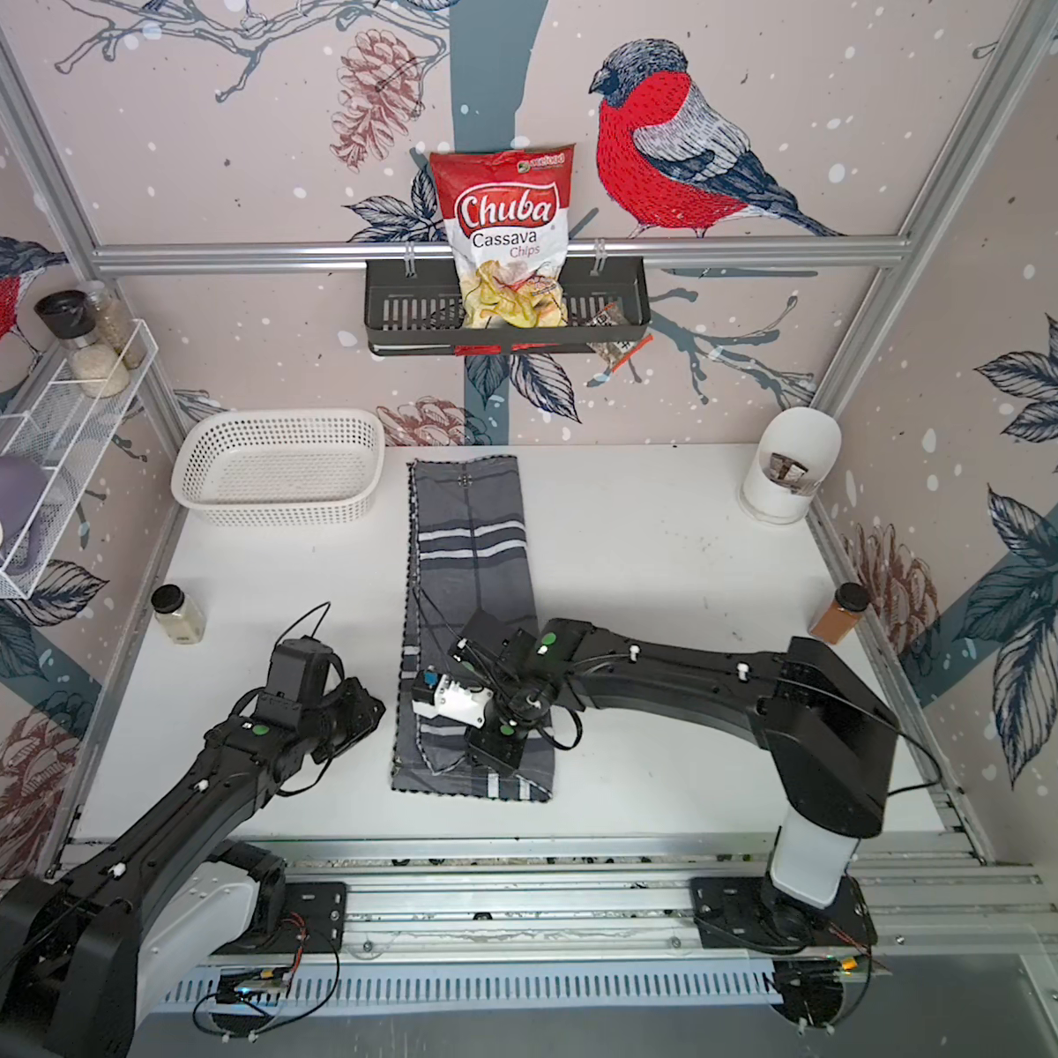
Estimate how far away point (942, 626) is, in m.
0.92
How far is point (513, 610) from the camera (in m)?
1.00
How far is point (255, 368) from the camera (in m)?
1.13
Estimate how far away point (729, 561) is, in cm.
108.2
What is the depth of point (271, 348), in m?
1.10
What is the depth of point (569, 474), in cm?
121.9
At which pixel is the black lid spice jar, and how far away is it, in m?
(70, 314), 0.791 m
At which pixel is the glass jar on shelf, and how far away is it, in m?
(112, 320), 0.862 m
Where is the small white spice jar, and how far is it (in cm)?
(179, 615), 93.1 cm
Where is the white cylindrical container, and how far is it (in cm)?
(799, 447), 107.9 cm
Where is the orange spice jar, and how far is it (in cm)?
(845, 613), 91.7 cm
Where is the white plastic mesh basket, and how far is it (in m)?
(276, 466), 1.226 m
